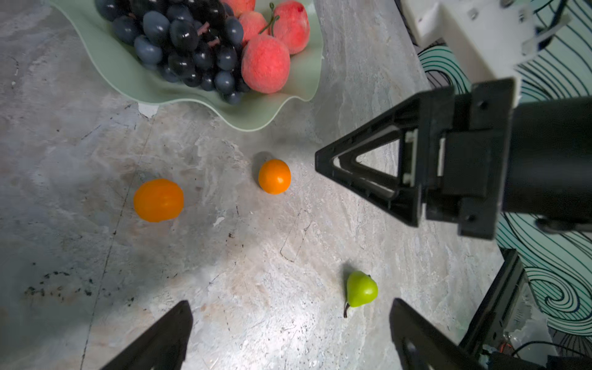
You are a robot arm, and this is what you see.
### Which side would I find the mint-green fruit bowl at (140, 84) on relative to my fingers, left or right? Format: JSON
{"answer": "left"}

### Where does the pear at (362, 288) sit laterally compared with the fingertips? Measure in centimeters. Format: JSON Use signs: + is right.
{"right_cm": 7.7}

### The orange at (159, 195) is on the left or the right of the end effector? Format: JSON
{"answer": "left"}

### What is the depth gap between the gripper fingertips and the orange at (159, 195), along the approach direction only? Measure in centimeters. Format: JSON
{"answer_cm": 7.0}

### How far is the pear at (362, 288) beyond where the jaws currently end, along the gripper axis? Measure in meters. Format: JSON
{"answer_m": 0.090}

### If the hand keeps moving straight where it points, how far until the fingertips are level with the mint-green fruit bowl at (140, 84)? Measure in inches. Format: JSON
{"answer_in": 3.9}

